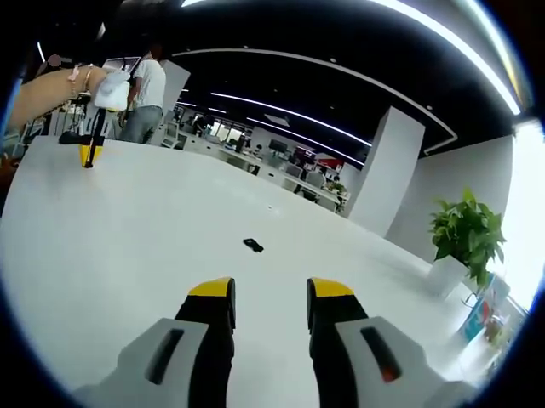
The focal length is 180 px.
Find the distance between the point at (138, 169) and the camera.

0.35 m

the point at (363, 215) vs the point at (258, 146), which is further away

the point at (258, 146)

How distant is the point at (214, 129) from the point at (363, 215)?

4.20 m

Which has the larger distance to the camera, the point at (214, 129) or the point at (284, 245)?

the point at (214, 129)

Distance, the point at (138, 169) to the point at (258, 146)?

4.29 m

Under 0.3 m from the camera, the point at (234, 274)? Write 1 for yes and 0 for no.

1

